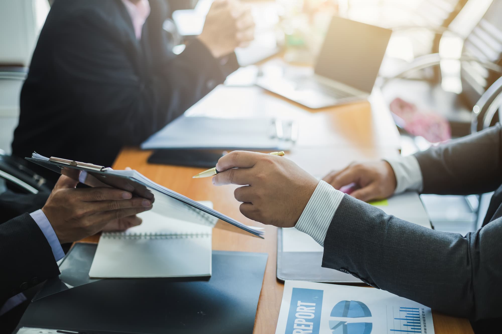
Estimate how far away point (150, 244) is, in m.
0.869
